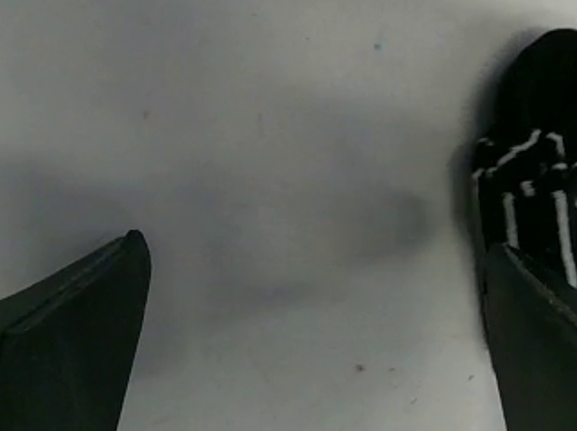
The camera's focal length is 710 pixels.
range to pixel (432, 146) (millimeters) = 177
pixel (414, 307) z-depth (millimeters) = 200
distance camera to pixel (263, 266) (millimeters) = 173
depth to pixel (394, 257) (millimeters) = 189
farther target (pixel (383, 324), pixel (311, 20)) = pixel (383, 324)
